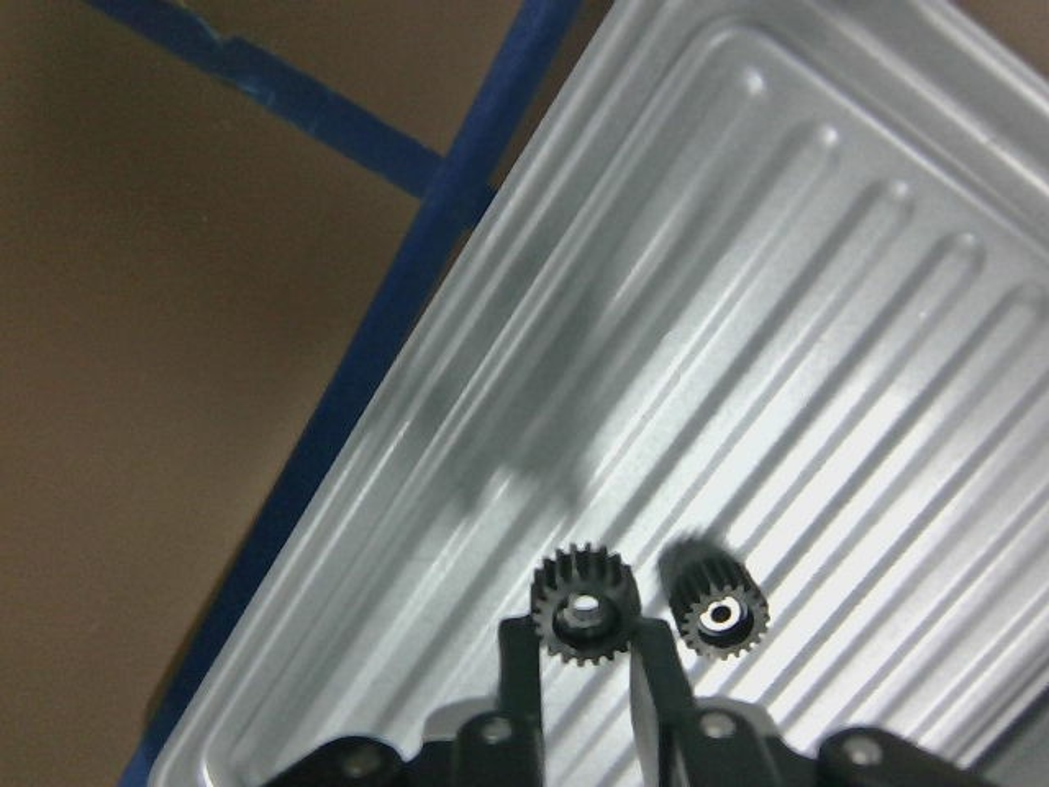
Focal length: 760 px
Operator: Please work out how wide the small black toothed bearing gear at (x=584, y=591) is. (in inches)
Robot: Close to 0.9 in.
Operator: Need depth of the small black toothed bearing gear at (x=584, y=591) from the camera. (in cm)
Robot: About 15.6 cm.
